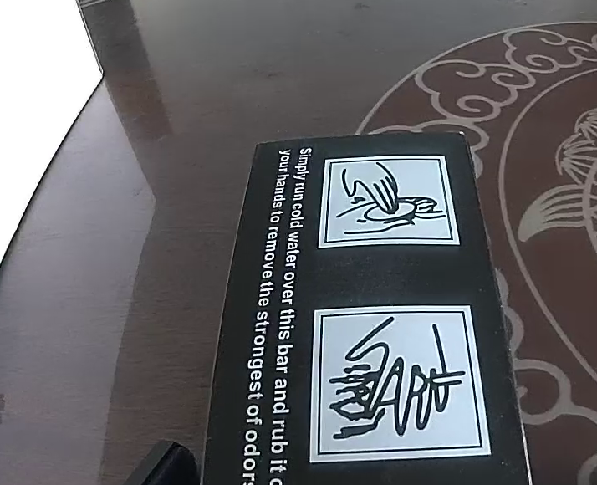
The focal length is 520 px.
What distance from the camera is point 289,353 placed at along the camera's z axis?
9.3 centimetres

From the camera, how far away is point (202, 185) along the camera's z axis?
18.8 centimetres

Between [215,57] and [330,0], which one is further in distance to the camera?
[330,0]

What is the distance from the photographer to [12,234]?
19.1cm

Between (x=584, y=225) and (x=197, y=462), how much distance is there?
132 mm

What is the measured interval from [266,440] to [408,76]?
0.18m

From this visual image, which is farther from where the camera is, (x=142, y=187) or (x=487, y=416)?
(x=142, y=187)

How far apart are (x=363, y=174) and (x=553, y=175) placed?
0.08 metres

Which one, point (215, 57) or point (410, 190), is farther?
point (215, 57)

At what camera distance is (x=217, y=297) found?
15.1cm

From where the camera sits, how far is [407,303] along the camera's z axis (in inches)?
3.79

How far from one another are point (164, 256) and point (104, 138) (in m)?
0.09

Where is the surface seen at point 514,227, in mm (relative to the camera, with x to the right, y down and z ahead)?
(65, -5, 147)

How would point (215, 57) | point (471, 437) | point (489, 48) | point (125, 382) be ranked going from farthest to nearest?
point (215, 57)
point (489, 48)
point (125, 382)
point (471, 437)

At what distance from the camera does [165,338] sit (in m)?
0.14

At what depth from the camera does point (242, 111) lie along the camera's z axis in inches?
8.53

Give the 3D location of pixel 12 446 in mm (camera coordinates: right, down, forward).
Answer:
(-90, 57, 130)

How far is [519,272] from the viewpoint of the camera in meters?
0.14

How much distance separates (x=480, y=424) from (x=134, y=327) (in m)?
0.11

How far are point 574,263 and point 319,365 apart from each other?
89 millimetres

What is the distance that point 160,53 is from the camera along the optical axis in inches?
11.04

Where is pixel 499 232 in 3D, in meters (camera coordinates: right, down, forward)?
(0.060, -0.004, 0.147)

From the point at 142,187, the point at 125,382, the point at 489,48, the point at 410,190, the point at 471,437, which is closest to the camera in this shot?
the point at 471,437
